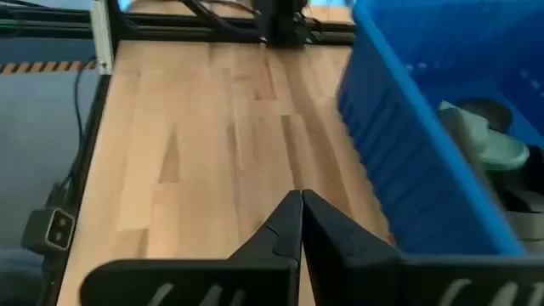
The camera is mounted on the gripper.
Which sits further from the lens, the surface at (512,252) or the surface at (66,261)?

The surface at (66,261).

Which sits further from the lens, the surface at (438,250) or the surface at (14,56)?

The surface at (14,56).

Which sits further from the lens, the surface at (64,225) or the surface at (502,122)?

The surface at (502,122).

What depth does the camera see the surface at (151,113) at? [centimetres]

49.5 centimeters.

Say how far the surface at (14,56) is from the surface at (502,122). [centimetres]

93.4 centimeters.

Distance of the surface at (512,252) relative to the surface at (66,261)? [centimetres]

48.0 centimeters.

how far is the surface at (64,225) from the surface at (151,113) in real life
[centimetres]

22.6 centimeters.

